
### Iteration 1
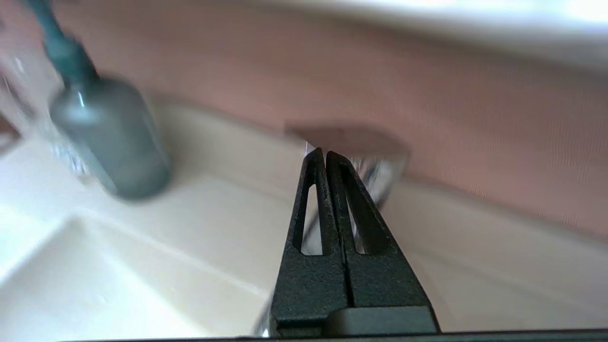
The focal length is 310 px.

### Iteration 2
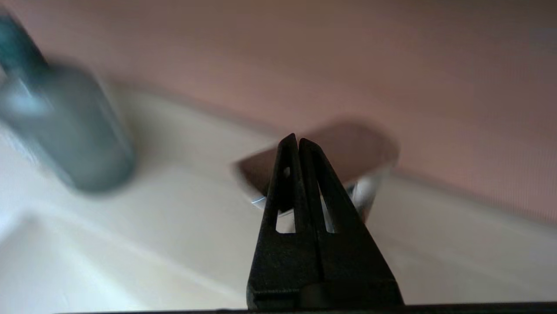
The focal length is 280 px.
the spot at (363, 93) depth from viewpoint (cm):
19.9
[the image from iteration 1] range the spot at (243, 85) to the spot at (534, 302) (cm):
33.4
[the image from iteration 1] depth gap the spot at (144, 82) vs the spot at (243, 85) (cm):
6.3
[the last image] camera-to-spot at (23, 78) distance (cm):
22.1
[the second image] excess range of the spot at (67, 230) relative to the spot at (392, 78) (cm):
11.2
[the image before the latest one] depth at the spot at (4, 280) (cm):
30.1
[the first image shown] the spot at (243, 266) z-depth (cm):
29.8
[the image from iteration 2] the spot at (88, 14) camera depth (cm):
25.9
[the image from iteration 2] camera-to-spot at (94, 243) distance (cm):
28.7
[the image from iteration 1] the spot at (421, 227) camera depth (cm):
29.0
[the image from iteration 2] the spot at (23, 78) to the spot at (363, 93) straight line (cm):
26.6
